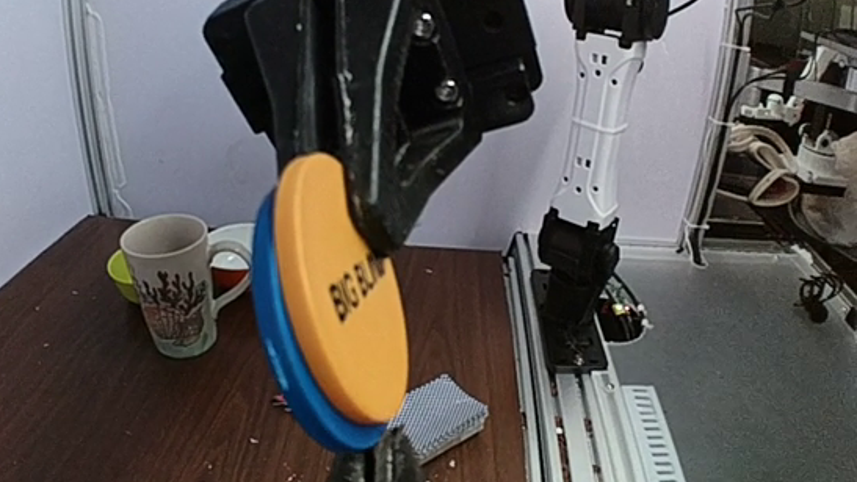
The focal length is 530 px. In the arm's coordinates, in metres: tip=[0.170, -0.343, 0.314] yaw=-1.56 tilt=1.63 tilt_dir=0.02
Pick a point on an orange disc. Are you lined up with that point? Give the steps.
Orange disc: at (340, 288)
Going straight down, the gripper lands at: (375, 455)
Offset right in the image ≈ -0.005 m
Offset up in the image ≈ 0.000 m
Image right, in the arm's axes = (cos(yaw), sin(yaw)) = (cos(-1.56), sin(-1.56)) = (0.011, -1.000)
Image up, in the arm's axes = (-sin(yaw), cos(yaw)) = (1.000, 0.011)
Move = offset right × image right + offset up × image up = -0.005 × (0.011, -1.000) + 0.000 × (1.000, 0.011) = (0.000, 0.005) m
Target = tip + move = (0.170, -0.343) + (0.000, 0.005) = (0.170, -0.338) m
Length of the move = √(0.000² + 0.005²) = 0.005 m
Lined up (within 0.02 m)? 0.005 < 0.02, so yes
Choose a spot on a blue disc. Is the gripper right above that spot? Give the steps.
Blue disc: at (271, 320)
Going straight down, the gripper lands at: (375, 455)
Offset right in the image ≈ -0.013 m
Offset up in the image ≈ -0.012 m (as if seen from straight overhead; perspective puts the point's pixel above the landing spot)
Image right, in the arm's axes = (cos(yaw), sin(yaw)) = (cos(-1.56), sin(-1.56)) = (0.011, -1.000)
Image up, in the arm's axes = (-sin(yaw), cos(yaw)) = (1.000, 0.011)
Move = offset right × image right + offset up × image up = -0.013 × (0.011, -1.000) + (-0.012) × (1.000, 0.011) = (-0.012, 0.013) m
Target = tip + move = (0.170, -0.343) + (-0.012, 0.013) = (0.158, -0.330) m
Length of the move = √((-0.012)² + 0.013²) = 0.018 m
Lined up (within 0.02 m)? 0.018 < 0.02, so yes
